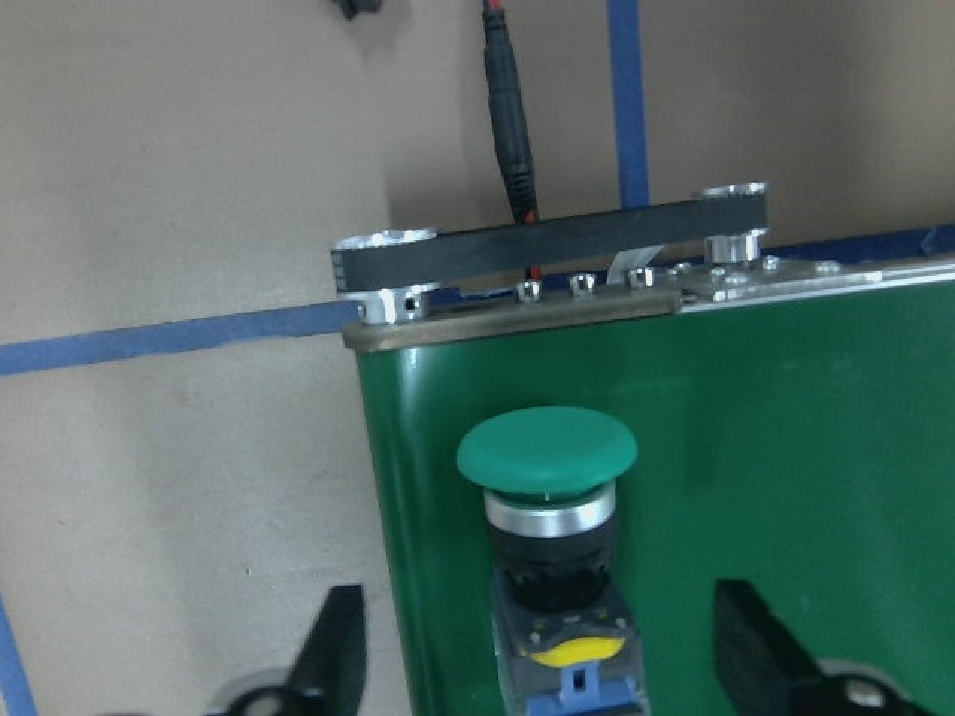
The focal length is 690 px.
Alignment to the green button at pixel (x=552, y=448), two components please: lateral and vertical. -> Translate 0.4 centimeters right and 3.7 centimeters up.
camera to the green button at pixel (x=552, y=448) distance pls -> 16.0 centimeters from the camera.
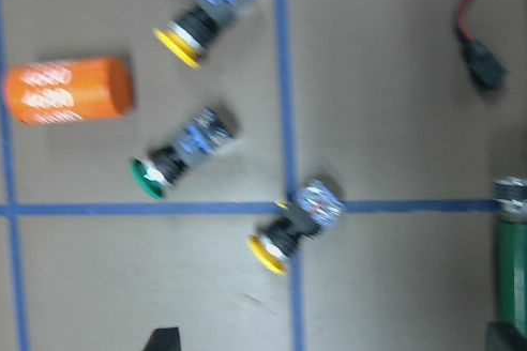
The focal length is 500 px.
Alignment to the orange cylinder at pixel (x=64, y=91), two components please: lateral and vertical. -> Translate 18.6 centimeters left and 8.3 centimeters up.
camera to the orange cylinder at pixel (x=64, y=91) distance pls -> 38.0 centimeters from the camera.
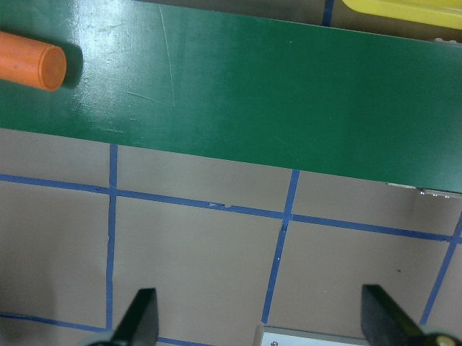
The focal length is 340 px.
Alignment to the orange cylinder at pixel (x=31, y=63), two components please: lateral and vertical. -> Translate 20.6 centimeters left and 14.5 centimeters up.
camera to the orange cylinder at pixel (x=31, y=63) distance pls -> 32.2 centimeters from the camera.
